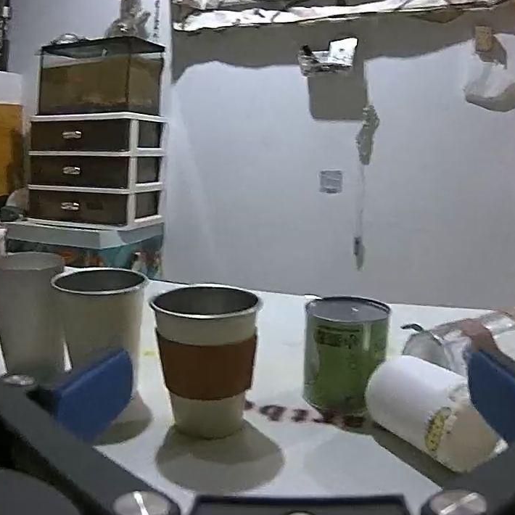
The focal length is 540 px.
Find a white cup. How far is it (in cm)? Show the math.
Pixel: (206, 324)
Edges: (160, 355), (253, 366)
Apparent size = sqrt((253 - 160)^2 + (366 - 355)^2) = 94 px
Physical size ≈ 6.6 cm
Depth = focal length * physical size / apparent size = 540 * 6.6 / 94 = 37.9 cm
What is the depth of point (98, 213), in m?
1.263
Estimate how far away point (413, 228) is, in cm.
130.0
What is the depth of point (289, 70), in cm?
132.8
